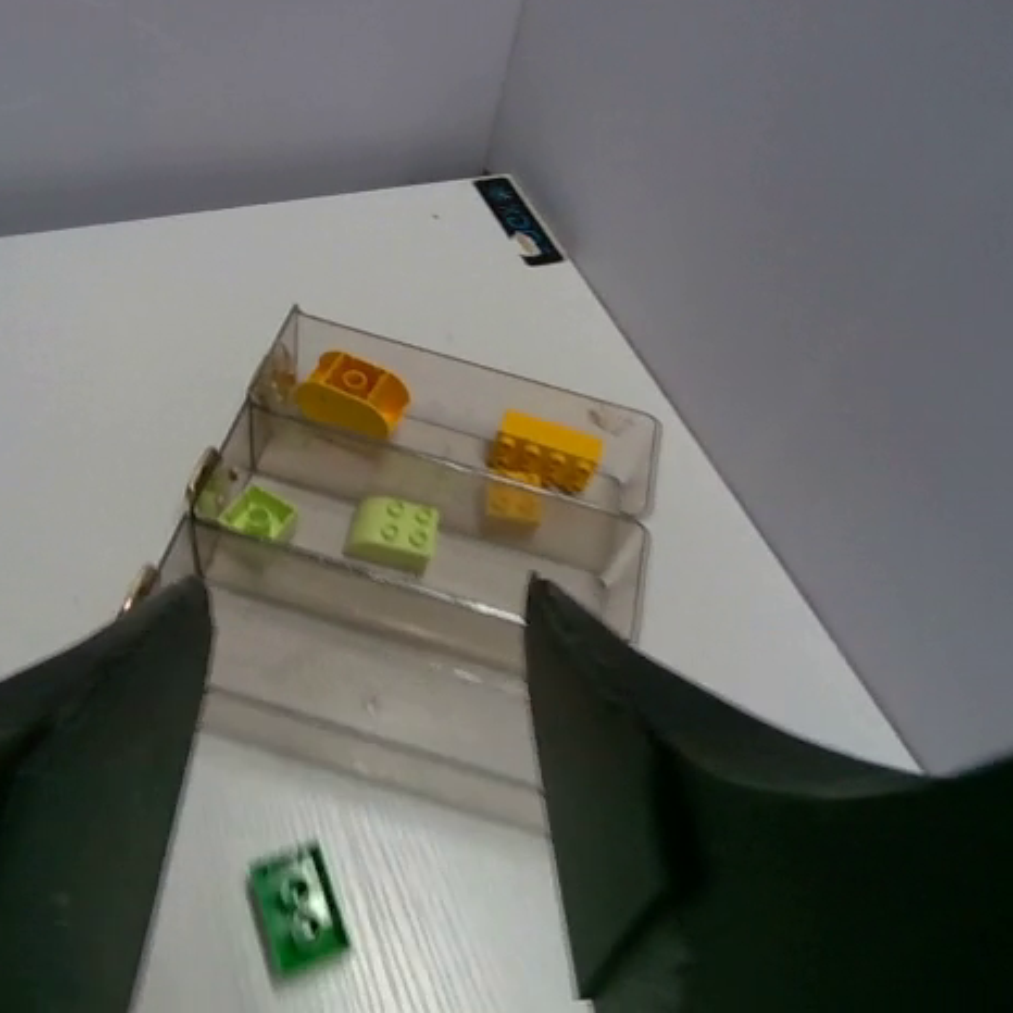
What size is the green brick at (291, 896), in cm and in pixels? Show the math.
True span ≈ 4.5 cm
Edges: (278, 856), (313, 963)
Span in pixels = √((313 - 278)² + (963 - 856)²) = 113 px
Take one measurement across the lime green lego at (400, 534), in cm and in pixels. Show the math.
True span ≈ 4.9 cm
Edges: (353, 522), (436, 543)
Span in pixels = √((436 - 353)² + (543 - 522)²) = 86 px
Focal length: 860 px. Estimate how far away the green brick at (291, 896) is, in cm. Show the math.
Depth = focal length × true span / span in pixels = 860 × 4.5 / 113 = 34.2 cm
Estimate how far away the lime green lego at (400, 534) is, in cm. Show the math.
Depth = focal length × true span / span in pixels = 860 × 4.9 / 86 = 49.0 cm
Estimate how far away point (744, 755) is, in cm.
7.5
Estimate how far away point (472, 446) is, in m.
0.547
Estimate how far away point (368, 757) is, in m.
0.424
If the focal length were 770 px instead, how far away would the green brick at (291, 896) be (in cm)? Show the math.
Depth = focal length × true span / span in pixels = 770 × 4.5 / 113 = 30.7 cm
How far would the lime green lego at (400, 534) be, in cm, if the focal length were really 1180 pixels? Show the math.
Depth = focal length × true span / span in pixels = 1180 × 4.9 / 86 = 67.2 cm
